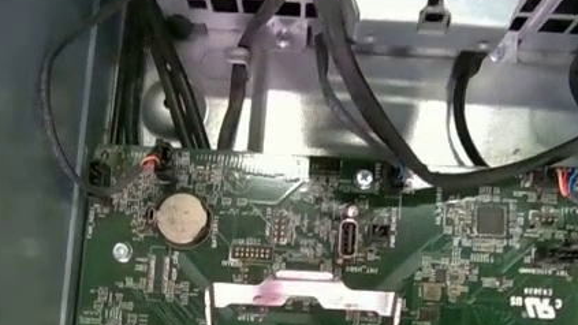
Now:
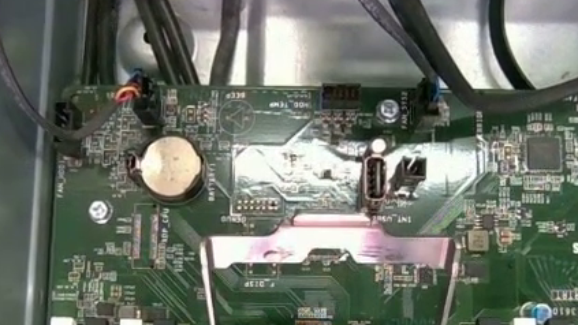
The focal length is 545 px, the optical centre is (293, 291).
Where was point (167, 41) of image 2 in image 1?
[183, 107]
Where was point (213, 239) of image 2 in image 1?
[215, 285]
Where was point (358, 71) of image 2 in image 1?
[343, 140]
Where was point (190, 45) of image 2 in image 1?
[202, 109]
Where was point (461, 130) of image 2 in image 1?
[423, 198]
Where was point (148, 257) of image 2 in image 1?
[160, 291]
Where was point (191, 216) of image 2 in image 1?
[197, 259]
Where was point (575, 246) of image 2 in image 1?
[512, 299]
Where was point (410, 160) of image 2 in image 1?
[377, 225]
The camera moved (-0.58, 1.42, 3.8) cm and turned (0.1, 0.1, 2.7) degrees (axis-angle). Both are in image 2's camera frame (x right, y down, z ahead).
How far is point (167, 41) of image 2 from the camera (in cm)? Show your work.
Match in image 1: (183, 107)
Lens distortion: small
Corrected for the turn = (183, 107) rotated by (-0.1, -0.1, -2.7) degrees = (174, 113)
Parallax in y = 113 − 41 = 72 px
Pixels from centre = 113 − 291 = -178 px
Depth = (focal length × move down − pixels from centre × move ahead) ÷ parallax = (545 × 1.42 − (-178) × 3.8) ÷ 72 = (773.9 − (-676.4)) ÷ 72 = 1450.3 ÷ 72 = 20.1 cm
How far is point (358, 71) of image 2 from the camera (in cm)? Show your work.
Match in image 1: (343, 140)
Lens distortion: small
Corrected for the turn = (343, 140) rotated by (-0.1, -0.1, -2.7) degrees = (335, 139)
Parallax in y = 139 − 71 = 68 px
Pixels from centre = 139 − 291 = -152 px
Depth = (focal length × move down − pixels from centre × move ahead) ÷ parallax = (545 × 1.42 − (-152) × 3.8) ÷ 68 = (773.9 − (-577.6)) ÷ 68 = 1351.5 ÷ 68 = 19.9 cm
